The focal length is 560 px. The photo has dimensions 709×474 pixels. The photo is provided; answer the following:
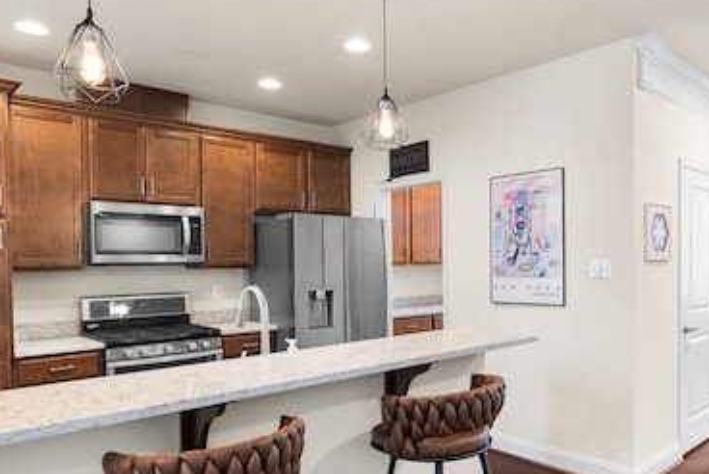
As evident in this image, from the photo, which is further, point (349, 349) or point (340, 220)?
point (340, 220)

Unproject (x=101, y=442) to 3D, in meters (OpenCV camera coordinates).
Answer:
(-0.71, 0.59, 1.71)

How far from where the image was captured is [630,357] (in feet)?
10.3

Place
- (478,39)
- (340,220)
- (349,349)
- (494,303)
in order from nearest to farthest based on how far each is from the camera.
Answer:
(349,349)
(478,39)
(494,303)
(340,220)

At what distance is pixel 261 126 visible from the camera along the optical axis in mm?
5320

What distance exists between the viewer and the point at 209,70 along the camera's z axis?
163 inches

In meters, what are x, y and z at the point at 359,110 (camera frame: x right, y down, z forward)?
(0.08, -1.10, 5.11)

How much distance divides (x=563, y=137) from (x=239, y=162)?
8.44ft

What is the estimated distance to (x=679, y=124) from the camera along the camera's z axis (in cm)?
363

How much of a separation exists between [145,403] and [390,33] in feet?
8.21

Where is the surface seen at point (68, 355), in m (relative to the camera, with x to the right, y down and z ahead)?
(-1.70, 0.74, 3.71)

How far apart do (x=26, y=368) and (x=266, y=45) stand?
7.77 ft

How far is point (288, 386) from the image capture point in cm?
177

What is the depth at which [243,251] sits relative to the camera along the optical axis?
15.8 ft

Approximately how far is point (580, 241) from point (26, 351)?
3.44 metres

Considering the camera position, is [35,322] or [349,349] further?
[35,322]

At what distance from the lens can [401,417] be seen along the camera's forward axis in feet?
6.43

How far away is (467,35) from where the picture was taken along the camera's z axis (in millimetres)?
3289

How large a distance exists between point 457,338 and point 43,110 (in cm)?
313

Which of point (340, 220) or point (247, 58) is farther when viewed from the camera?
point (340, 220)

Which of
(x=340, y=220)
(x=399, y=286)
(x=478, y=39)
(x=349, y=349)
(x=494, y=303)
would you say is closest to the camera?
(x=349, y=349)

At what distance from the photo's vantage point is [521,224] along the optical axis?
3817 mm

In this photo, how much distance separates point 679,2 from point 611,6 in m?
0.34
